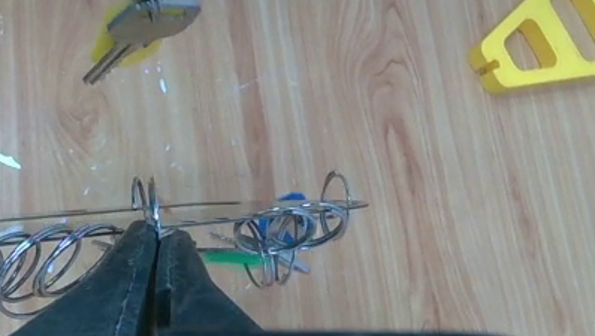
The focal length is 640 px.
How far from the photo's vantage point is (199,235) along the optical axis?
36.8 centimetres

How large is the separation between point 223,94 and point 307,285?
126 millimetres

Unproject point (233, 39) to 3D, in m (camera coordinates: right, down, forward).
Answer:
(-0.041, -0.081, 0.404)

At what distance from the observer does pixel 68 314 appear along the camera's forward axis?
3.47 inches

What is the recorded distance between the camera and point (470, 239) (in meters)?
0.433

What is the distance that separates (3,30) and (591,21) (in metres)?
0.407

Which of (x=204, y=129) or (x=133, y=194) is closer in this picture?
(x=133, y=194)

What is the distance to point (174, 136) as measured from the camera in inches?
14.84

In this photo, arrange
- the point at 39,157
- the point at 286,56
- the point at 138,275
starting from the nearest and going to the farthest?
the point at 138,275 → the point at 39,157 → the point at 286,56

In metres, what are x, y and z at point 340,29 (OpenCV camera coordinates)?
(0.026, -0.092, 0.433)

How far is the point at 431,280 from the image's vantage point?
417mm

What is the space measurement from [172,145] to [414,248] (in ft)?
0.538

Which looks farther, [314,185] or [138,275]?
[314,185]

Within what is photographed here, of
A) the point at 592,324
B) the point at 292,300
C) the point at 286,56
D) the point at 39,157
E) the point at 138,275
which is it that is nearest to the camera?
the point at 138,275

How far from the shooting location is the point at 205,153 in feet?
1.252

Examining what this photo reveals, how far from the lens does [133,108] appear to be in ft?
1.218

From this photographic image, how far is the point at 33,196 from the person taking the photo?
340mm

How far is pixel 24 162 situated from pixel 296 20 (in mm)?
196

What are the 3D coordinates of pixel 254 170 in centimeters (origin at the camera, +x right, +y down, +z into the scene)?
(-2.7, 0.2, 39.1)

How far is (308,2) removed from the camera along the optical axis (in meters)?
0.429

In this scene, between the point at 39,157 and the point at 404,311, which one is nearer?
the point at 39,157

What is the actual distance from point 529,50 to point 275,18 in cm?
18.6

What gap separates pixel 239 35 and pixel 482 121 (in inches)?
6.85
